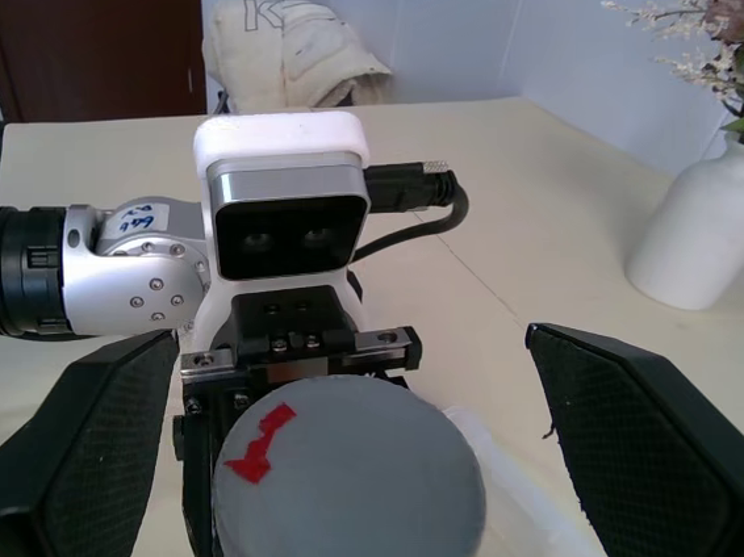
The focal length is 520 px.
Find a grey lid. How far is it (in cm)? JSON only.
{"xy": [363, 520], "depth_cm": 7.6}
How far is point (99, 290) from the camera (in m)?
0.205
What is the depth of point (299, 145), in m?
0.132
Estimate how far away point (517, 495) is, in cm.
29.5
